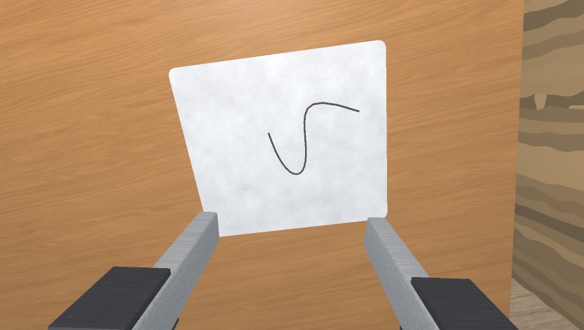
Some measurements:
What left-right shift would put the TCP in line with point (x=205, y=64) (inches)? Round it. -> left 6
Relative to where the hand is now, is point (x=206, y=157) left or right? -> left
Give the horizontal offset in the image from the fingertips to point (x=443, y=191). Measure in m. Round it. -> right 0.28
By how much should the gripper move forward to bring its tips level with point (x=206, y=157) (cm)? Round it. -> 26
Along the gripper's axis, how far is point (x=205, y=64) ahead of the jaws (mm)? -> 263
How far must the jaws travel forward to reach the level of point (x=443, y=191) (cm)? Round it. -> 26
